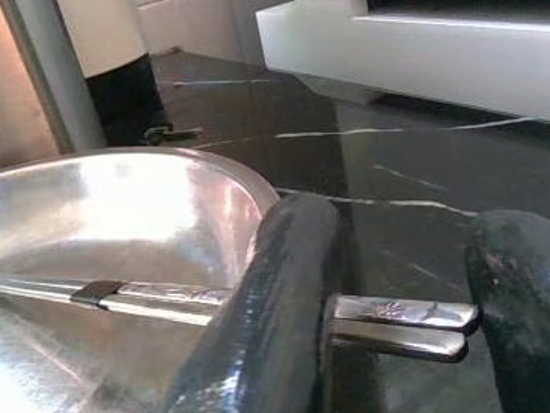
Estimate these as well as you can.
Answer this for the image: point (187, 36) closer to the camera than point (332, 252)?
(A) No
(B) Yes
(A) No
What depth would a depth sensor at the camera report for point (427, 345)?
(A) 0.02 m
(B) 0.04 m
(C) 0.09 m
(C) 0.09 m
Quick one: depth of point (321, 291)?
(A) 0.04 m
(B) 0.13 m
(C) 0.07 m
(C) 0.07 m
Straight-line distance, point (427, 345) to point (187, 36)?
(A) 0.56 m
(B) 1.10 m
(A) 0.56 m
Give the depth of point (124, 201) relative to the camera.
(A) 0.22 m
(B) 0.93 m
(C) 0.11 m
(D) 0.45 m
(A) 0.22 m
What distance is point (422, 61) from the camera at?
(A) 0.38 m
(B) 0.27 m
(A) 0.38 m
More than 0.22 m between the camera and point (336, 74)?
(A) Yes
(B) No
(A) Yes
